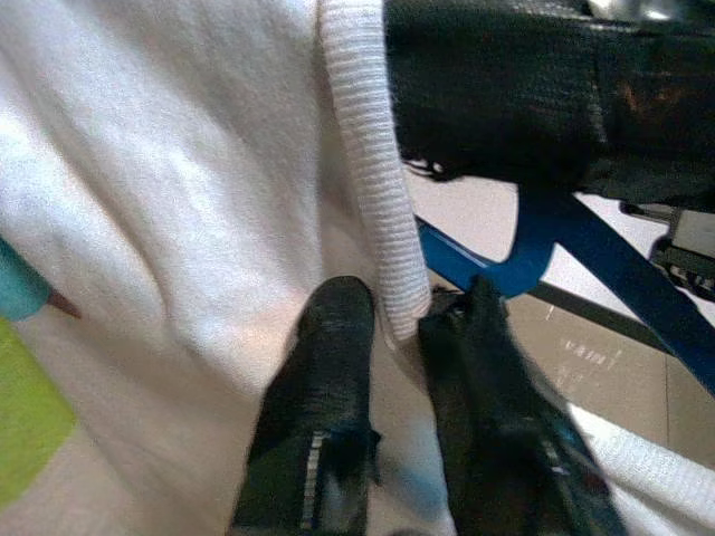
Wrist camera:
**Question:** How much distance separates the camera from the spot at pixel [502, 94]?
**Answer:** 62 mm

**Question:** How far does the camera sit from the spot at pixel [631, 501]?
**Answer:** 88 mm

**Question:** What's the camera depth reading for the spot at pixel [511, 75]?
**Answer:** 61 mm

